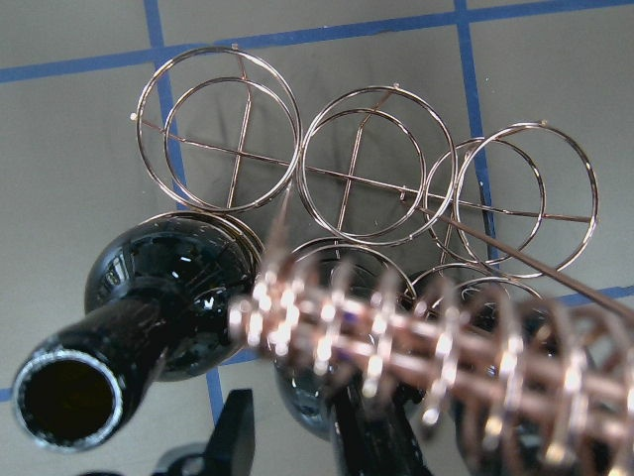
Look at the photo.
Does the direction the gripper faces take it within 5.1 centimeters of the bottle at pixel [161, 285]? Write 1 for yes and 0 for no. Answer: 0
